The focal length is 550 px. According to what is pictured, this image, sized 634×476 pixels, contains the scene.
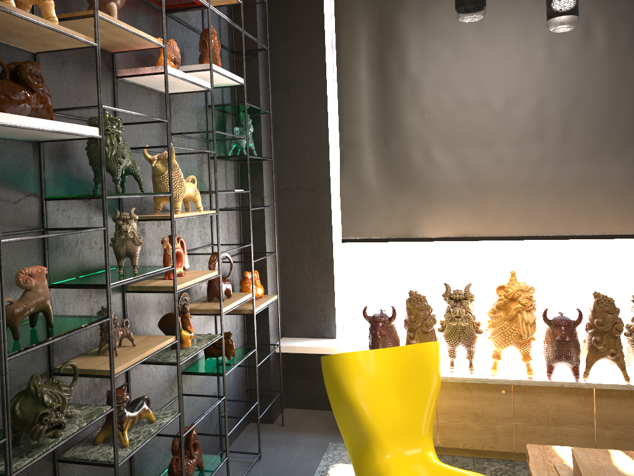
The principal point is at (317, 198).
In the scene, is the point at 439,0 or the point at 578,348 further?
the point at 439,0

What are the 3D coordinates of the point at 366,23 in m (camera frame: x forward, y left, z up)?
(4.10, -0.37, 1.30)

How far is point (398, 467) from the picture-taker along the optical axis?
2.60 meters

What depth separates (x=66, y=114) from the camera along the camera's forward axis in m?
2.24

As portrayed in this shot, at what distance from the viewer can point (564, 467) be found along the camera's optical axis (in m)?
2.67

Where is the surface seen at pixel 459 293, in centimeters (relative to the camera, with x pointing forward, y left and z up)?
(335, -87, -58)

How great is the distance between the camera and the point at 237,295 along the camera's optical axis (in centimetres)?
340

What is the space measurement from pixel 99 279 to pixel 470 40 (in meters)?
3.00

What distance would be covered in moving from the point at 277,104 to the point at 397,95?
36.8 inches

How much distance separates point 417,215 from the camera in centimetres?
403

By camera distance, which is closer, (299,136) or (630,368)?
(630,368)

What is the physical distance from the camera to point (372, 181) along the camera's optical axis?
410 centimetres

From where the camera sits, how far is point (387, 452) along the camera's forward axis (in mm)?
2675

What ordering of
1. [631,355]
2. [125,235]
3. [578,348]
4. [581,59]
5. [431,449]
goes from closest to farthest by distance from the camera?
[125,235]
[431,449]
[578,348]
[631,355]
[581,59]

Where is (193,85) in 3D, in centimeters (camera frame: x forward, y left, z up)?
(285, 64, 59)

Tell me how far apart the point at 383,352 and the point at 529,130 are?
197cm

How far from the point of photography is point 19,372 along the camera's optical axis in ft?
6.41

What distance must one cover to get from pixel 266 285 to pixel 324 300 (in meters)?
0.50

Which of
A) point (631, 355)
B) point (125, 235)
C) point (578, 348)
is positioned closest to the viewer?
point (125, 235)

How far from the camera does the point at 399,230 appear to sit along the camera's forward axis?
13.4 ft

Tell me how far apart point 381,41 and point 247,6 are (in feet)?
3.33

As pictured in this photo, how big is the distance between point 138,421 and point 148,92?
1.60m

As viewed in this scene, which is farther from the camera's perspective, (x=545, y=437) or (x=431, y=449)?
(x=545, y=437)
